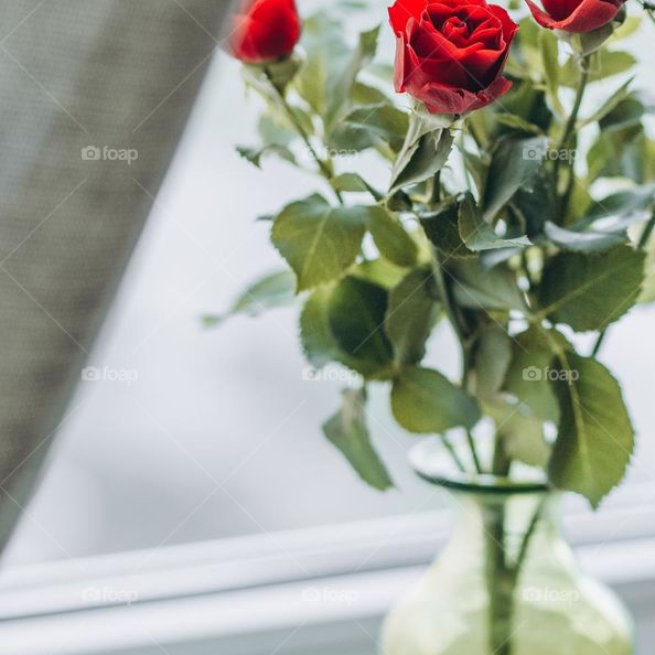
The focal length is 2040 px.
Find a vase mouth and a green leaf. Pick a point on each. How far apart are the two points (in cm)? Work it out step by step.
Vase mouth: pixel (469, 478), depth ≈ 57.4 cm
Green leaf: pixel (589, 427), depth ≈ 54.8 cm
Gap in the image plane ≈ 3.6 cm
Depth gap = 57.4 - 54.8 = 2.6 cm
Distance = sqrt(gap in the image plane^2 + depth gap^2) = sqrt(3.6^2 + 2.6^2) = 4.4 cm
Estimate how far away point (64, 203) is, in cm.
50.2
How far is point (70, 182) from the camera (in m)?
0.502
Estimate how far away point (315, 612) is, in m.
0.675
